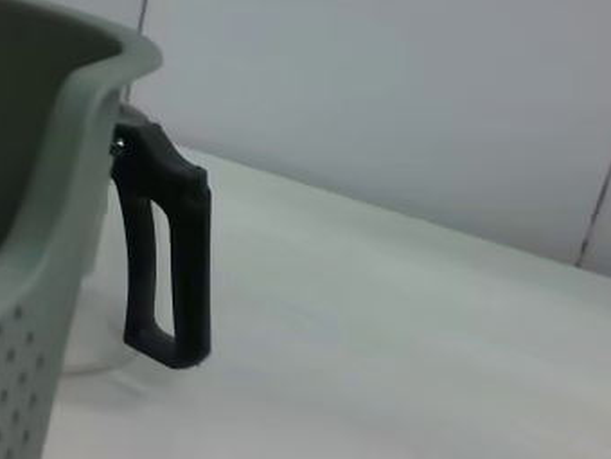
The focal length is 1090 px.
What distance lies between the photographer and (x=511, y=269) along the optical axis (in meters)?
0.805

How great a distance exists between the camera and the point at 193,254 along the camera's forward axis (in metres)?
0.471

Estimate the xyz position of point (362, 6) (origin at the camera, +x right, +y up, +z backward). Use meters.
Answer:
(0.043, 0.172, -0.844)

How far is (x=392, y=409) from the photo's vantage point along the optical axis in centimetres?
54.9

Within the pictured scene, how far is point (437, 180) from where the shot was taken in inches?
34.36

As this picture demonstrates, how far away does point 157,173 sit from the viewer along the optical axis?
18.19 inches

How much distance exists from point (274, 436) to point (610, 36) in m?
0.460

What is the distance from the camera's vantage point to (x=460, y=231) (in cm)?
88.1

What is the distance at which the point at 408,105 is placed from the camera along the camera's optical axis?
859mm

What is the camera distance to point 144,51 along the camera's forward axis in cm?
25.9

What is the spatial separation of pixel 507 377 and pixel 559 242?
26.9cm

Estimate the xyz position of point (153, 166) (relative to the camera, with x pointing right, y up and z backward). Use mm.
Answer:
(-65, 27, -462)

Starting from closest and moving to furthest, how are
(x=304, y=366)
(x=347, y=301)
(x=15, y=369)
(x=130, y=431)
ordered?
(x=15, y=369), (x=130, y=431), (x=304, y=366), (x=347, y=301)

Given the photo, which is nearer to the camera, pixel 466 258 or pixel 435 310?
pixel 435 310

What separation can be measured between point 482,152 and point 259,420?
0.414 metres

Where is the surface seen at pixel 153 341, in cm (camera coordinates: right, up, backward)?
(-6.8, -5.0, -48.9)

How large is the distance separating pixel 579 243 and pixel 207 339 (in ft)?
1.499

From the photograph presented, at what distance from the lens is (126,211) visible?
47.9 cm

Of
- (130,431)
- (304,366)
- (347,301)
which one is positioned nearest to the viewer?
(130,431)

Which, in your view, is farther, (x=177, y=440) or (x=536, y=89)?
(x=536, y=89)

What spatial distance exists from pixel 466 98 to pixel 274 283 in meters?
0.266

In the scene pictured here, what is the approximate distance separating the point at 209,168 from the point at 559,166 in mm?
267

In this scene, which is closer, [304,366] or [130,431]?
[130,431]
